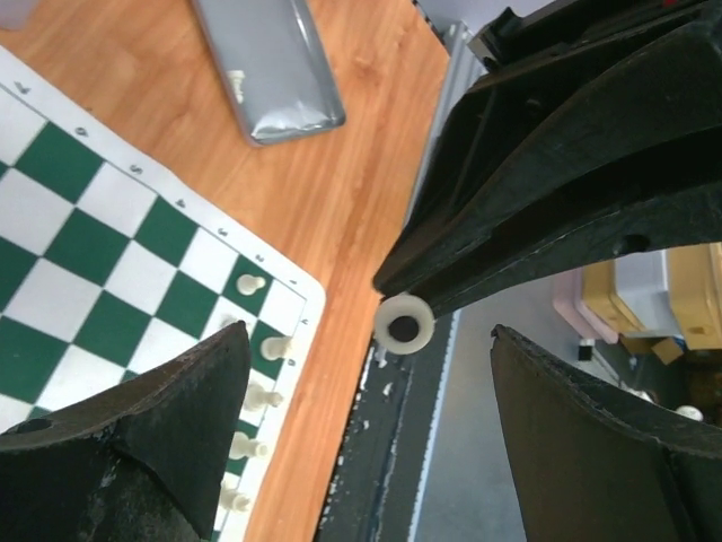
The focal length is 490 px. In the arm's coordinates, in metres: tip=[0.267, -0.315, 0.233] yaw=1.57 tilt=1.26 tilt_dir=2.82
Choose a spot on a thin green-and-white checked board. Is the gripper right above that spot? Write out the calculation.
Thin green-and-white checked board: at (68, 262)
Spot straight below the gripper: (115, 359)
Gap right in the picture ≈ -0.034 m
Gap up in the picture ≈ 0.054 m
Picture right, in the arm's axes = (cos(yaw), sin(yaw)) = (cos(1.57), sin(1.57)) = (0.001, 1.000)
Picture up, in the arm's axes = (-sin(yaw), cos(yaw)) = (-1.000, 0.001)
Move = gap right × picture right + gap up × picture up = -0.034 × (0.001, 1.000) + 0.054 × (-1.000, 0.001) = (-0.054, -0.034) m
Target = tip + move = (0.267, -0.315) + (-0.054, -0.034) = (0.213, -0.349) m
Length of the move = √((-0.054)² + (-0.034)²) = 0.064 m
Lined up (within 0.02 m)? 0.064 ≥ 0.02, so no
